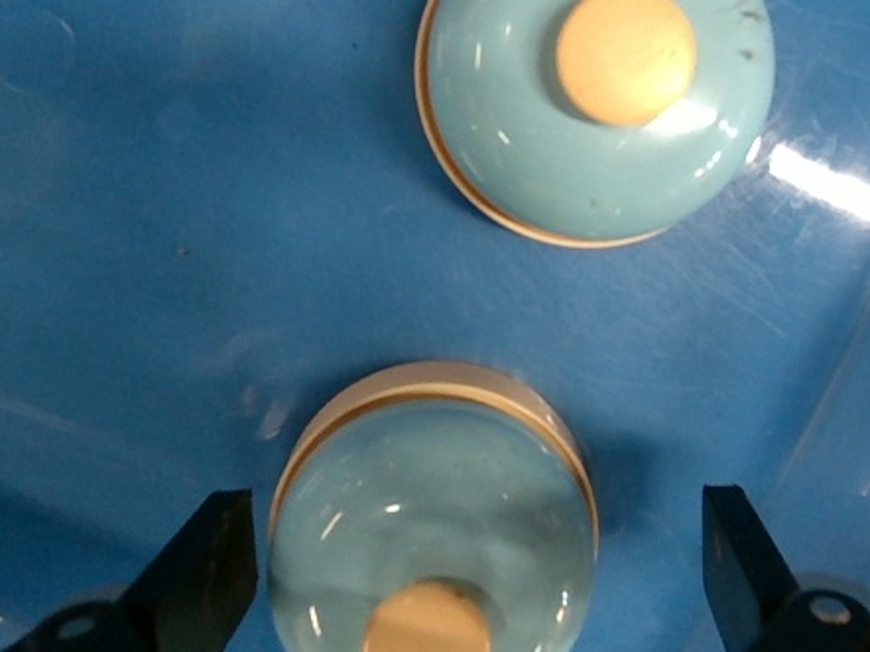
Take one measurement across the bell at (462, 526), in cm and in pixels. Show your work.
Real span ~ 5.8 cm
Edge pixels: (268, 526), (597, 526)
Span in the image = 597 - 268 = 329 px
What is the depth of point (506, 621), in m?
0.120
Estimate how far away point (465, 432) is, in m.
0.132
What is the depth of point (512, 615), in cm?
12.1
